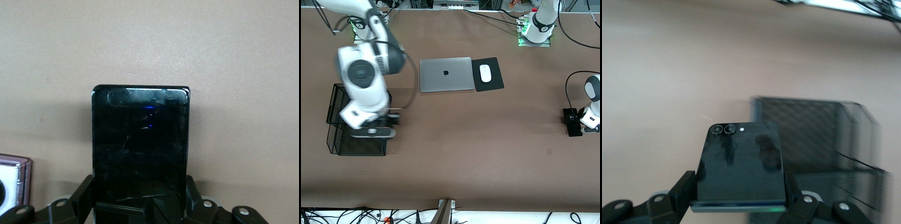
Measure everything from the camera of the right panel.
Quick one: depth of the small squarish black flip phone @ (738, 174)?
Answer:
Around 14.0cm
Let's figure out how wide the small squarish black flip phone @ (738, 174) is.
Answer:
Around 6.8cm
